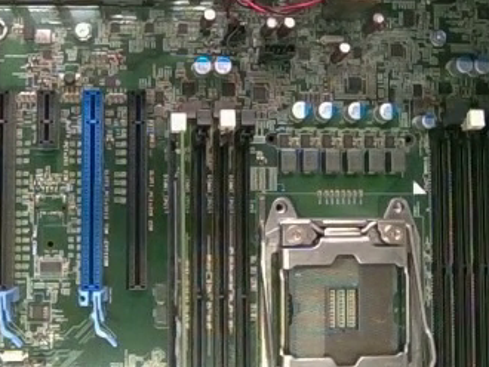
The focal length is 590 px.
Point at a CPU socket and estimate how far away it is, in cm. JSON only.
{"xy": [346, 335], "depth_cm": 27.3}
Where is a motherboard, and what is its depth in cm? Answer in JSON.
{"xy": [108, 201], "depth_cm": 27.4}
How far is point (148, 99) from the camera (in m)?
0.28
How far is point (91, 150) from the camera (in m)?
0.27
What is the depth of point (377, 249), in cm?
27.0
